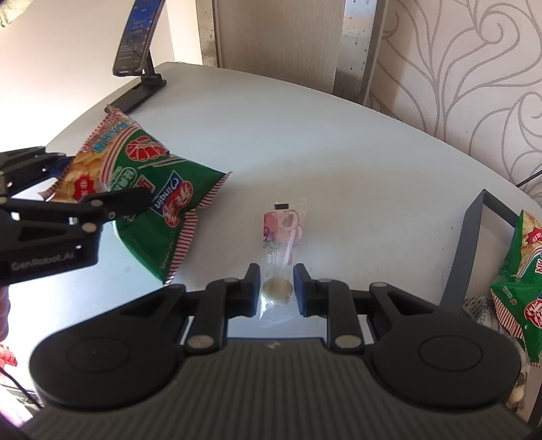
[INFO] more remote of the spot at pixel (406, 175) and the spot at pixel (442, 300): The spot at pixel (406, 175).
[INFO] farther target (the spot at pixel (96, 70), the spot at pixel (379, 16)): The spot at pixel (96, 70).
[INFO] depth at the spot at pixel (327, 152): 27 cm.
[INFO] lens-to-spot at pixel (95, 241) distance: 10 cm.
